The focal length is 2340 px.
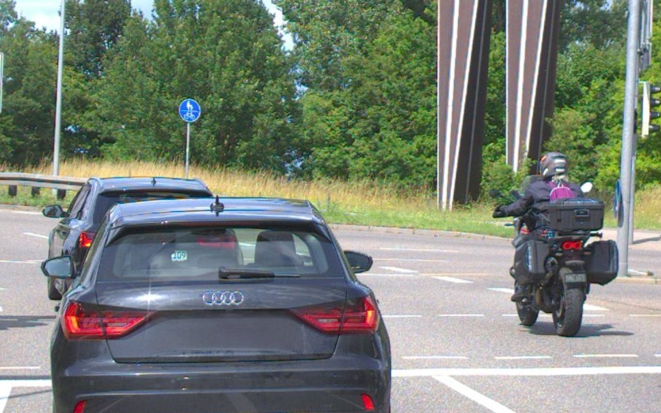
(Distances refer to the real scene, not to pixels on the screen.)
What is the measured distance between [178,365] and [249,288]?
498 mm

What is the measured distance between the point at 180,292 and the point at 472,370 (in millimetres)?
7097

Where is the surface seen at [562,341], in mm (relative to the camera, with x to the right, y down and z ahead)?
(2088, 1204, 21073)

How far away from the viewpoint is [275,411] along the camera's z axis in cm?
1111

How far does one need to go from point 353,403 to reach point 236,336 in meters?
0.65

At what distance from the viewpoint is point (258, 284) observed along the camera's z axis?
11226 millimetres

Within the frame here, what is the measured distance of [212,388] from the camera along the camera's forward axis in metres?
11.1

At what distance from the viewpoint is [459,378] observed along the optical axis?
1731cm

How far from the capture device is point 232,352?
1115cm

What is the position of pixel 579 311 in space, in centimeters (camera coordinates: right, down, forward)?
(229, 96, 2158)

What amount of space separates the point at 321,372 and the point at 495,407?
4310 mm

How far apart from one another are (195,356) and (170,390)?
201mm

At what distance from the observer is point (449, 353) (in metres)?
19.5

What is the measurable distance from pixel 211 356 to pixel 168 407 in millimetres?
320

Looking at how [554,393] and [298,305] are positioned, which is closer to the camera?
[298,305]

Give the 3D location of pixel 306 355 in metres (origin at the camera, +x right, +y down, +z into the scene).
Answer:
(-0.11, 0.70, 11.12)

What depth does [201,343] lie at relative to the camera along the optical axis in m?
11.3

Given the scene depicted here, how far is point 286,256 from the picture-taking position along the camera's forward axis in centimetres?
1228

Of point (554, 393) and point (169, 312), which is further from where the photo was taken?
point (554, 393)

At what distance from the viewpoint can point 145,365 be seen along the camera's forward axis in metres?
11.2
